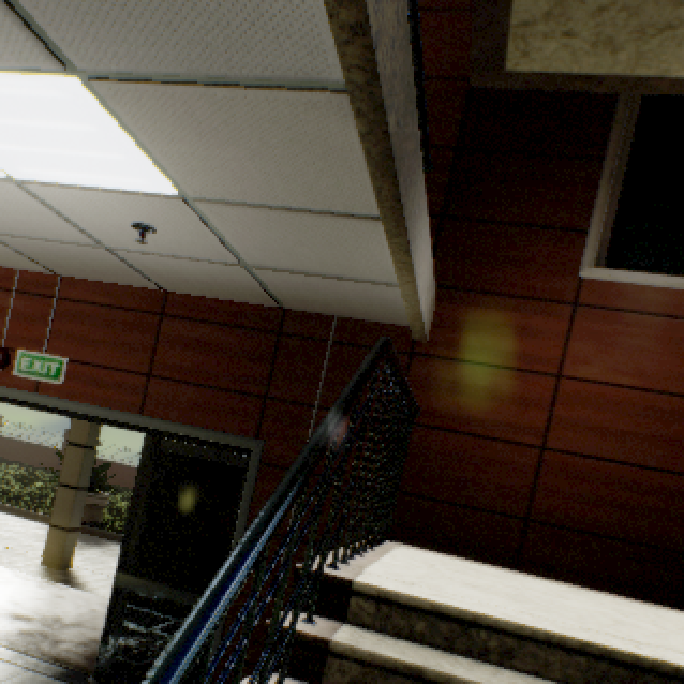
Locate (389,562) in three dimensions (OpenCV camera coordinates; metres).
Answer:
(0.23, 1.13, 3.40)

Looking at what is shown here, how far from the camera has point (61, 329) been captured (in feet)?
18.6

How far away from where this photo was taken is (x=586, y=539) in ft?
15.3

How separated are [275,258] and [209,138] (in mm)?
1390

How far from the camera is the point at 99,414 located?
540cm

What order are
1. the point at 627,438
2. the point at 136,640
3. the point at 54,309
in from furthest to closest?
the point at 54,309 > the point at 136,640 > the point at 627,438

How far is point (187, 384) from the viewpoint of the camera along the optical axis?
5.36 meters

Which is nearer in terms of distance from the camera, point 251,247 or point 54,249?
point 251,247

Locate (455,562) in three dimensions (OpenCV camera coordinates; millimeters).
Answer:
(704, 1406, 4270)

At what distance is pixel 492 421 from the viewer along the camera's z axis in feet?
16.2

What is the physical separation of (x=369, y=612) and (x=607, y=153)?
3881mm

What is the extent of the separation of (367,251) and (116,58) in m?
1.69

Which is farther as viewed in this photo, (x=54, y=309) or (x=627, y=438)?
(x=54, y=309)

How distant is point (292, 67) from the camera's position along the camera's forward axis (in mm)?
2238

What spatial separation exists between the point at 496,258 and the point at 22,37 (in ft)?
11.8

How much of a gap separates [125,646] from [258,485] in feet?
6.06

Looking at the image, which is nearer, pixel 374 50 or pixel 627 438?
pixel 374 50

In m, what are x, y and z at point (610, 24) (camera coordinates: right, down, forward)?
(1.51, -1.78, 4.70)

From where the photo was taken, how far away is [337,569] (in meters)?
2.68

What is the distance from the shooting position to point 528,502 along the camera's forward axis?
4.77 m

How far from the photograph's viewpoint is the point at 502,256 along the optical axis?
17.1 ft

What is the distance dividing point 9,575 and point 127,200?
20.8ft

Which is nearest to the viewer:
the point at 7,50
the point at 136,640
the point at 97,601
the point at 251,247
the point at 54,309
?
the point at 7,50
